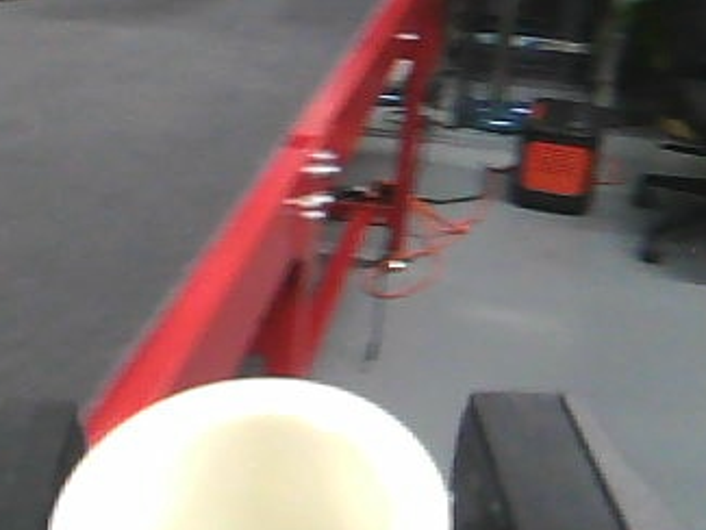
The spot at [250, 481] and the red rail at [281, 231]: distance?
I'd say 0.909 metres.

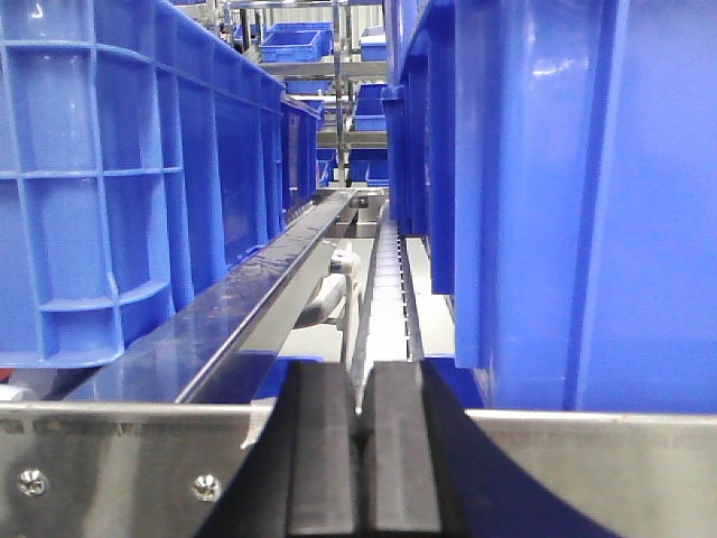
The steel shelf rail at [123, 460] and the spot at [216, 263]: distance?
I'd say 0.202 metres.

